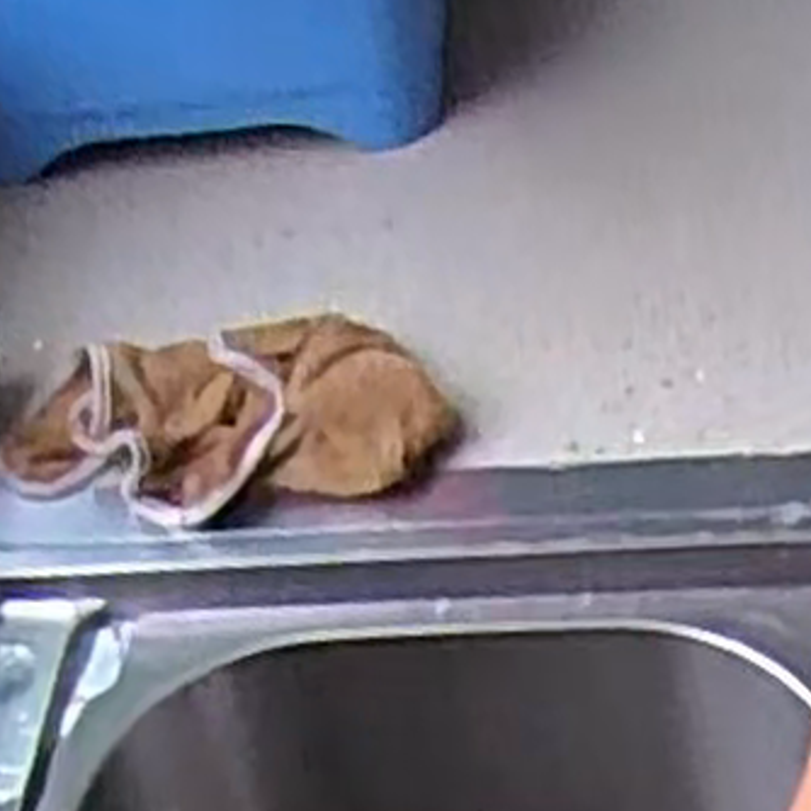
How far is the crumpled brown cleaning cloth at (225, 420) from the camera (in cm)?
79.7
